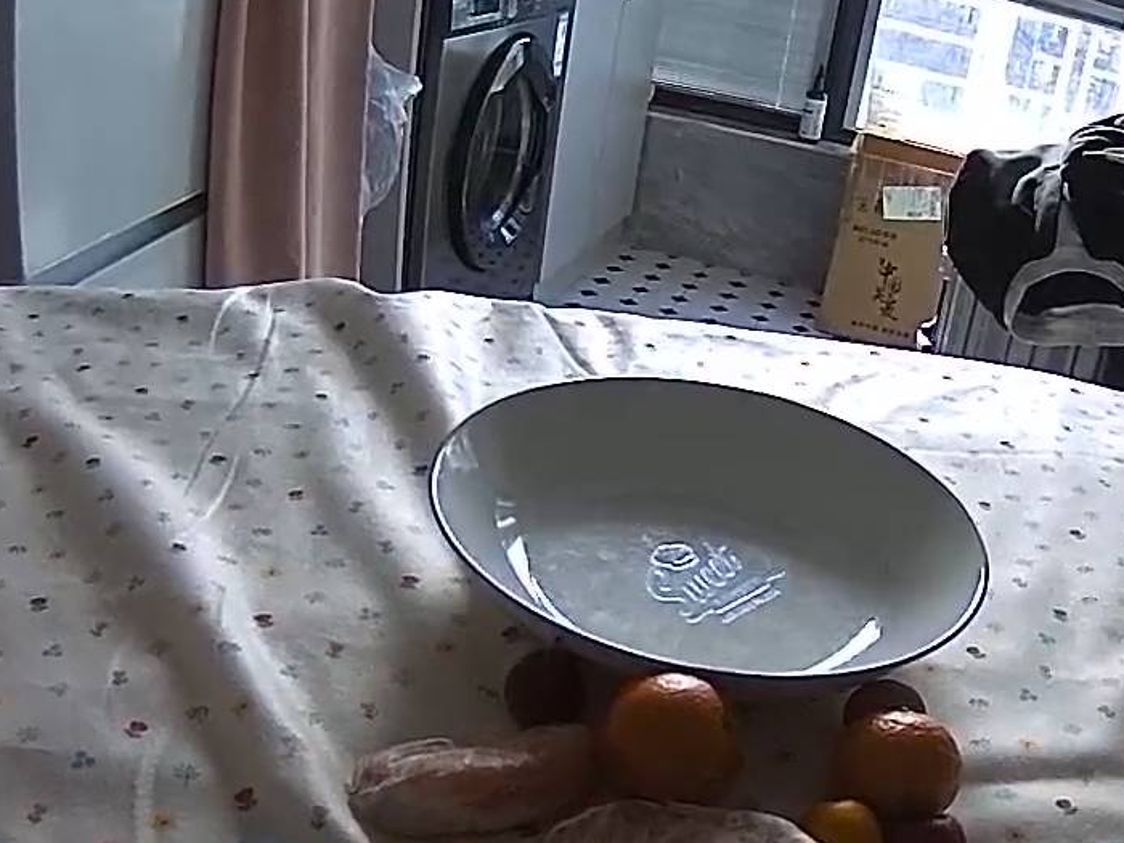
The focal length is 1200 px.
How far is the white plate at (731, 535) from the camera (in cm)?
43.3
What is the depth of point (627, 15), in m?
2.422
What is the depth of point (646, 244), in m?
2.931
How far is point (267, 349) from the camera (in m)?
0.568
